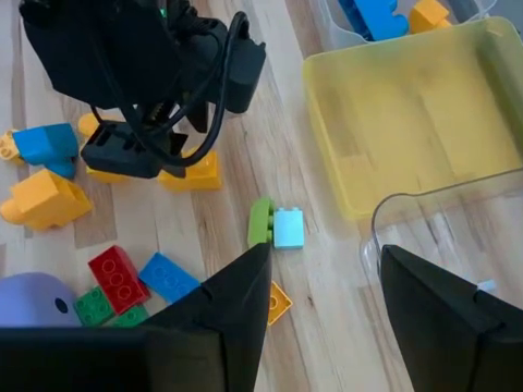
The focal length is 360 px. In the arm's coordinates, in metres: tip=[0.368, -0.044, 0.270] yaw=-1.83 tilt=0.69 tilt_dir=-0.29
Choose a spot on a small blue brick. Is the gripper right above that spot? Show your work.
Small blue brick: pixel (165, 277)
Spot straight below the gripper: (298, 301)
Offset right in the picture ≈ -0.139 m
Offset up in the picture ≈ 0.022 m
Picture right, in the arm's axes = (cos(yaw), sin(yaw)) = (cos(-1.83), sin(-1.83)) = (-0.256, -0.967)
Picture up, in the arm's axes = (-sin(yaw), cos(yaw)) = (0.967, -0.256)
Move = offset right · picture right + offset up · picture up = -0.139 · (-0.256, -0.967) + 0.022 · (0.967, -0.256) = (0.057, 0.129) m
Target = tip + move = (0.368, -0.044) + (0.057, 0.129) = (0.425, 0.085) m
Distance to move = √(0.057² + 0.129²) = 0.141 m
Lined up (within 0.02 m)? 0.141 ≥ 0.02, so no
